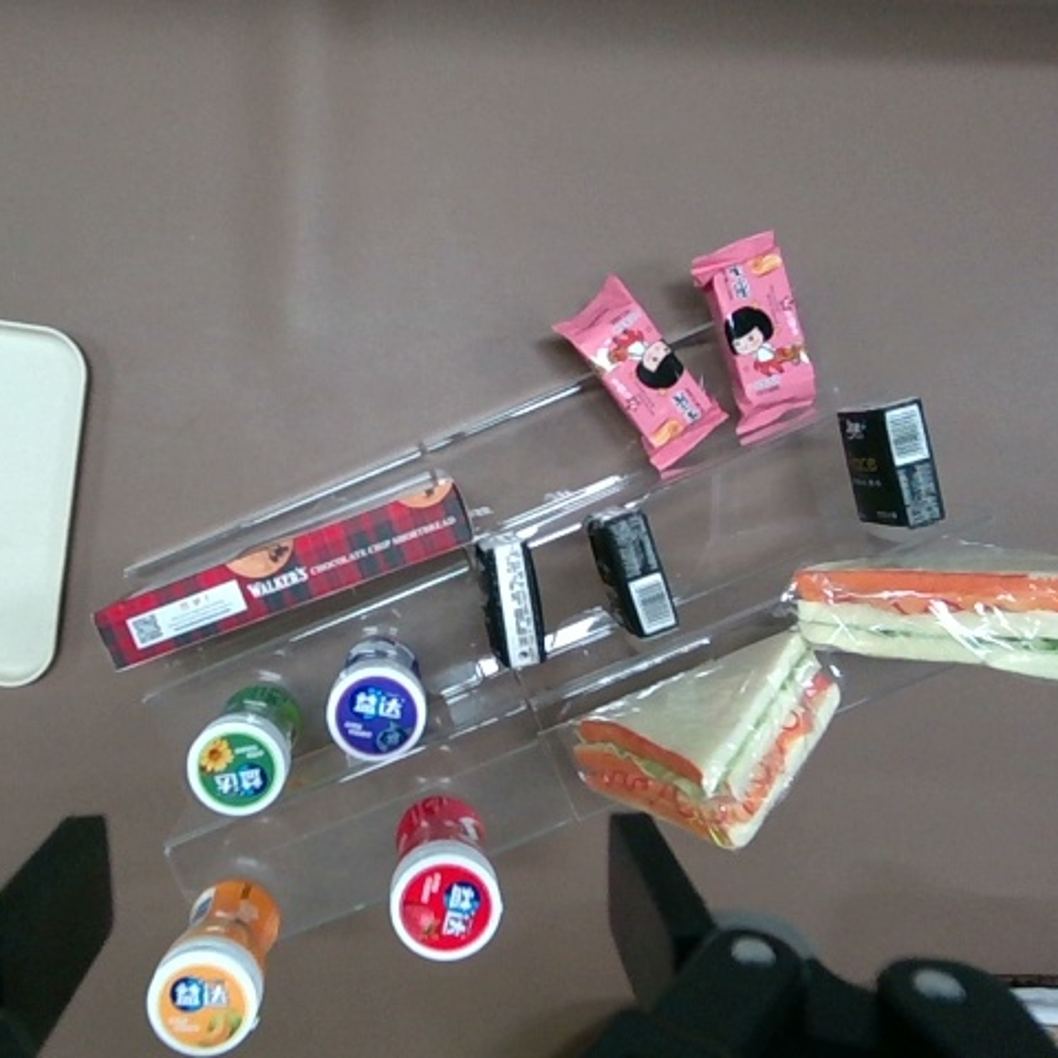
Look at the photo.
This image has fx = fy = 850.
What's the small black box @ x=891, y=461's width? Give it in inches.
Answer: 2.0 inches
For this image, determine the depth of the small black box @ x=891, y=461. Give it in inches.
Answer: 19.2 inches
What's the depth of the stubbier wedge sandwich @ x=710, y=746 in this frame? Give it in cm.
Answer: 39.6 centimetres
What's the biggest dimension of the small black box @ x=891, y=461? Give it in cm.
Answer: 7.2 centimetres
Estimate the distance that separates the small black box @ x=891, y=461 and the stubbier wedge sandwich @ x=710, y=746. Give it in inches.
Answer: 8.5 inches
